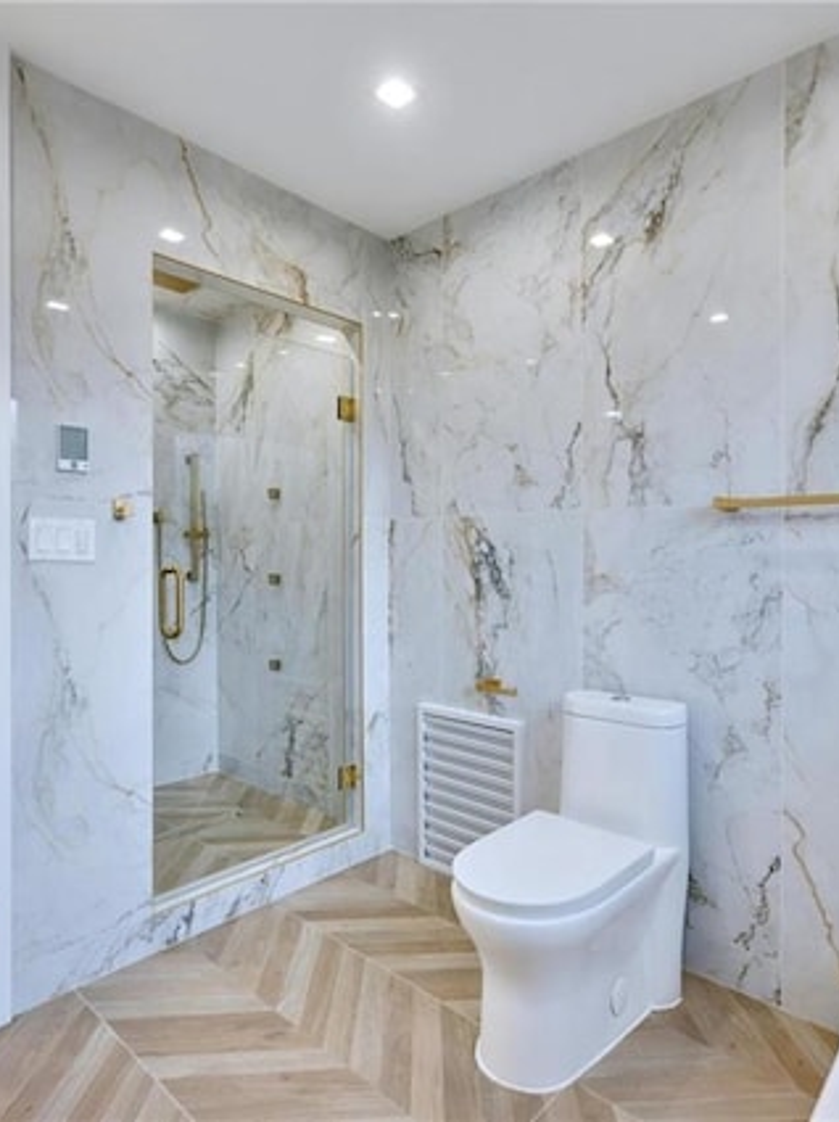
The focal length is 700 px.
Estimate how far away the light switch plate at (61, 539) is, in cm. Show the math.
Opposite edges: (27, 539), (96, 540)
Physical span ~ 19.0 cm
Span in pixels = sqrt((96 - 27)**2 + (540 - 539)**2) = 69 px
Depth = focal length * physical span / span in pixels = 700 * 19.0 / 69 = 192.8 cm
